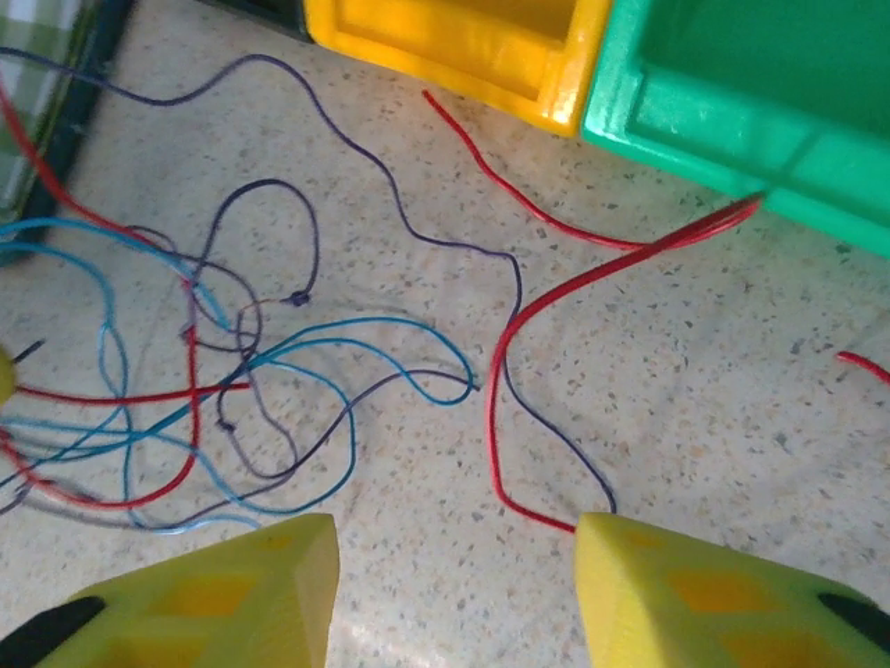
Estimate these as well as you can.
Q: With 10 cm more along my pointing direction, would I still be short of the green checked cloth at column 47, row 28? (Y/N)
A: Y
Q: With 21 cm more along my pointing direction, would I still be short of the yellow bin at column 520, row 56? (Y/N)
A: N
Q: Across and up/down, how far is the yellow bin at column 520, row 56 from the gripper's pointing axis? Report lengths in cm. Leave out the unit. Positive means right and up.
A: 2.3, 7.7
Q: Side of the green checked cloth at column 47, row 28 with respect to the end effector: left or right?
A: left
